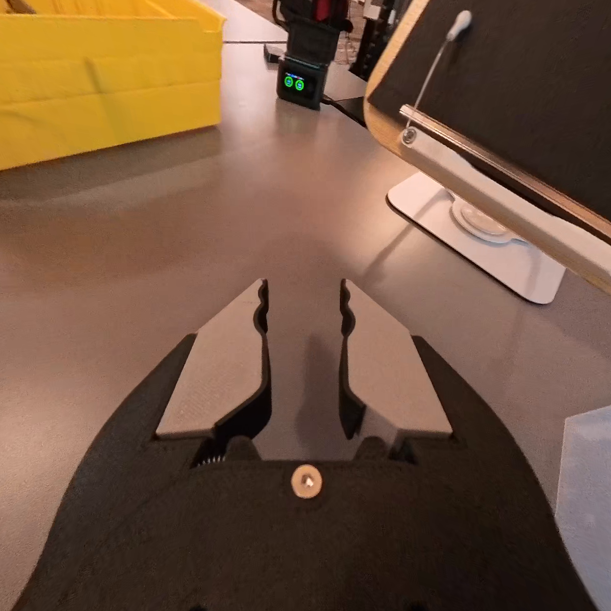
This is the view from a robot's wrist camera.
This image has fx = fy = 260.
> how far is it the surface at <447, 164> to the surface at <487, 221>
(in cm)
16.3 cm
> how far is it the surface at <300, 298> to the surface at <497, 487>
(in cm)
18.4 cm
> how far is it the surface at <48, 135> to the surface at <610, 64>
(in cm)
45.0 cm
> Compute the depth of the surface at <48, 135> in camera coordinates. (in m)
0.237 m
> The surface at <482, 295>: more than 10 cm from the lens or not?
yes
